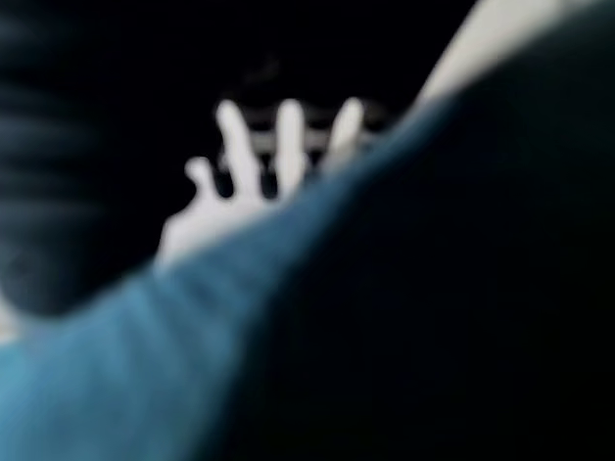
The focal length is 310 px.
Input: Please compute the straight-line distance between the surface at (569, 126) and the surface at (536, 186). I need it in cm. No need to be exact. Number only.
Output: 3
Input: whats closer to the camera the surface at (105, 336) or the surface at (264, 130)
Output: surface at (105, 336)
Input: Compare the depth of the surface at (212, 161) and the surface at (569, 126); which is closer to the camera?
Output: surface at (569, 126)
Input: Between the surface at (536, 186) and the surface at (249, 122), which is at greater depth?
Output: surface at (249, 122)
Input: From the camera's point of view, is the surface at (336, 146) more than 36 cm away? Return a boolean.
Output: false
Input: distance the surface at (105, 336) and the surface at (212, 161)
I need it in cm. No need to be exact. Number only.
Output: 11
